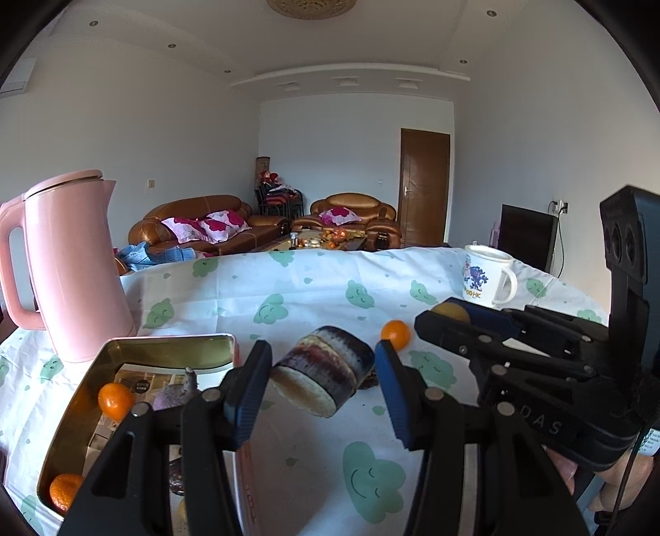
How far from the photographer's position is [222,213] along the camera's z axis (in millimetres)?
2853

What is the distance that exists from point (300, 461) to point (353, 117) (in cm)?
469.1

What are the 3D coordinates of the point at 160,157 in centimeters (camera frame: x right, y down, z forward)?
(-187.6, -144.0, 221.0)

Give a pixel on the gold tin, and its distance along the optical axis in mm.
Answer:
[165, 344], 211 mm

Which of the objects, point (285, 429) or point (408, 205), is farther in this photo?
point (408, 205)

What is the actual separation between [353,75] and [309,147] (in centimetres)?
155.8

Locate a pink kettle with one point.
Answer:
(74, 264)

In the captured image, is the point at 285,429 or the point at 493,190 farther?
the point at 493,190

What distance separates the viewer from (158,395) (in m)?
0.142

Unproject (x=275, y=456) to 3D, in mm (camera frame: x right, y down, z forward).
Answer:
(-35, 130, 153)

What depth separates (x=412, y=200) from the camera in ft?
13.129

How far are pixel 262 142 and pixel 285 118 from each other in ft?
2.136

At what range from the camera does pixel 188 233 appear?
2112mm

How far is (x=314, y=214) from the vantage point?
3.825 meters

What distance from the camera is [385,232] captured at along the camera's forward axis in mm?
3289

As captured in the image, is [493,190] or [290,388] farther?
[493,190]

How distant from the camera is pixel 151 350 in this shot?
20.9 centimetres

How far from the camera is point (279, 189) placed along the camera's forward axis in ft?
13.005

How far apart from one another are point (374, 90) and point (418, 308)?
454.7 centimetres
